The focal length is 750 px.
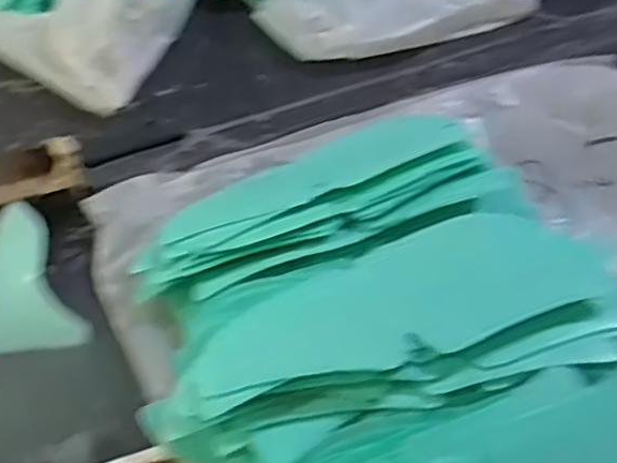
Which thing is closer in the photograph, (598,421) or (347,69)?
(598,421)

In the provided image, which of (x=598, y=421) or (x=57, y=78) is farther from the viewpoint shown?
(x=57, y=78)

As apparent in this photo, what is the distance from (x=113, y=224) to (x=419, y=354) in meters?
0.266

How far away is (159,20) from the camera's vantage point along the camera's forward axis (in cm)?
75.0

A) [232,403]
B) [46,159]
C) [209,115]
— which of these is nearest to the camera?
[232,403]

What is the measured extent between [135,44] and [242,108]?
0.127 m

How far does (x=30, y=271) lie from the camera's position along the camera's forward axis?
0.533 meters

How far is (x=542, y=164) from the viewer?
623 mm

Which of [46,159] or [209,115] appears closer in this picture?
[46,159]

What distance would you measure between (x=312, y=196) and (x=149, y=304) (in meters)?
0.135

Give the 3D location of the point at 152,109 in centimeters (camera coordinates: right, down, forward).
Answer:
(-14.6, -11.4, 69.6)

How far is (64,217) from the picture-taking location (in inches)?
22.21

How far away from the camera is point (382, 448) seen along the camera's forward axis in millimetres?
398

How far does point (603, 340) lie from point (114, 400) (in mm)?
298

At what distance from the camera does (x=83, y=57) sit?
700 mm

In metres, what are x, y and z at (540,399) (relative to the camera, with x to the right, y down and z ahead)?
(0.123, 0.089, 0.411)

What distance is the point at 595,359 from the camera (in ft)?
1.393

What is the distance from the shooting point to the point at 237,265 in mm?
515

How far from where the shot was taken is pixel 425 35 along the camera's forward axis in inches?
28.62

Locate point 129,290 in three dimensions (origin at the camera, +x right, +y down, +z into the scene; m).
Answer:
(-0.127, 0.042, 0.528)

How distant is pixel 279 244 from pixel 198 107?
23.4 centimetres

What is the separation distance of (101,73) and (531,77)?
1.272 feet

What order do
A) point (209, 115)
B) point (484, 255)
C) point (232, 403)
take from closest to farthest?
point (232, 403) < point (484, 255) < point (209, 115)
